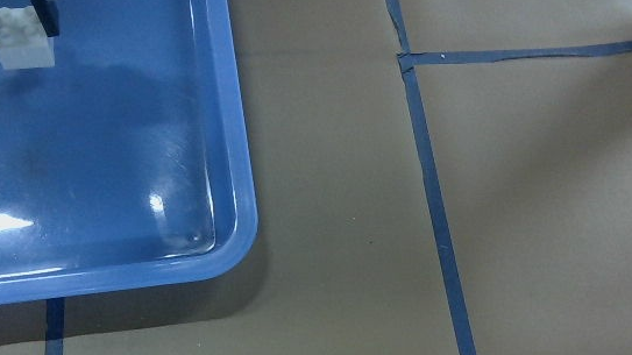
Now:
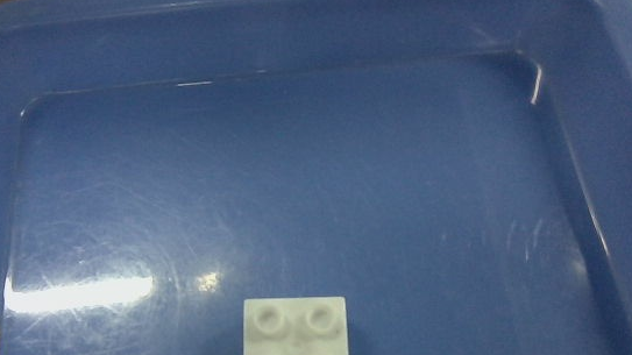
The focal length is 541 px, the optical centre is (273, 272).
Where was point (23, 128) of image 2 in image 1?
out of view
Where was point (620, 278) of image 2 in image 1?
[192, 16]
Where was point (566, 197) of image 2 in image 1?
out of view
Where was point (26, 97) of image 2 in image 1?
out of view
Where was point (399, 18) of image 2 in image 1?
out of view
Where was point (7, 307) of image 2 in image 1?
out of view
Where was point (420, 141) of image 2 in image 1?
out of view
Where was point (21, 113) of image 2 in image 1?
out of view
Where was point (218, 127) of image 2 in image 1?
out of view
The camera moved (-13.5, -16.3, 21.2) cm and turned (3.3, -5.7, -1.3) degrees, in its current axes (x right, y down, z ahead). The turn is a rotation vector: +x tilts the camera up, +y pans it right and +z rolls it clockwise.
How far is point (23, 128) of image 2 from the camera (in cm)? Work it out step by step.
Match in image 1: out of view, so can't triangulate
Depth by eye ≈ 22.3 cm
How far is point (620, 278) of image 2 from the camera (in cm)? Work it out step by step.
Match in image 1: (192, 16)
Lens distortion: small
Corrected for the turn = (192, 16) rotated by (-3.3, 5.7, 1.3) degrees = (253, 54)
Shift in x = 253 − 620 = -367 px
Pixels from centre = 253 − 273 = -20 px
Depth = (focal length × move right − pixels from centre × move ahead) / shift = (541 × (-13.5) − (-20) × 21.2) / (-367) = (-7303.5 − (-424)) / (-367) = -6879.5 / (-367) = 18.7 cm
